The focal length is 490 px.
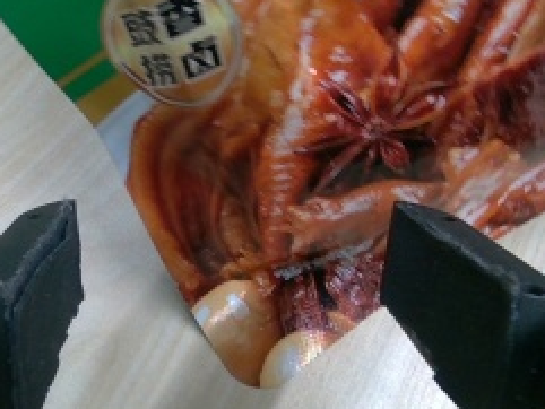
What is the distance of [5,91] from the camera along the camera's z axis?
14.9 centimetres

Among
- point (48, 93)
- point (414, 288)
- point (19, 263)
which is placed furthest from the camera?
point (48, 93)

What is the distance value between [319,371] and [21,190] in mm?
97

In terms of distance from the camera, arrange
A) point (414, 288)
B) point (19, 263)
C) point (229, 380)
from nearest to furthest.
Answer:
point (19, 263)
point (414, 288)
point (229, 380)

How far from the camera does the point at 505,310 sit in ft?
0.240

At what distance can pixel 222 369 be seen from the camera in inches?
4.87

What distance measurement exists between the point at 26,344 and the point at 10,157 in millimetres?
93

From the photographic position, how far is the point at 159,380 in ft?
0.391

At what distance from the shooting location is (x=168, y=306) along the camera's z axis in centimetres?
12.8

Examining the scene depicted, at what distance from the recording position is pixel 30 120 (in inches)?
5.73

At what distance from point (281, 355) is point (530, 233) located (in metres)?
0.088

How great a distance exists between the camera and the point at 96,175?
0.464 feet

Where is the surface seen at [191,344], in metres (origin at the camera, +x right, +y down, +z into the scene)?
(-0.021, 0.036, 0.125)

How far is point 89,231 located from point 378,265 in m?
0.080

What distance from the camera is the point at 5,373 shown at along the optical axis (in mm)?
62

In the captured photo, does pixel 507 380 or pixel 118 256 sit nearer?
pixel 507 380

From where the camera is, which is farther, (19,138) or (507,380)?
(19,138)

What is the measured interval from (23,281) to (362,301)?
93 mm

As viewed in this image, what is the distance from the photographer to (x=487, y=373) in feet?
0.251

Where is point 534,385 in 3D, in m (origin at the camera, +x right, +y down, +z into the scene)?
(0.036, 0.025, 0.075)

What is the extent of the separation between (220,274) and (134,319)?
2.6cm

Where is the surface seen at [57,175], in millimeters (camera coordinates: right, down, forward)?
(-64, -9, 139)
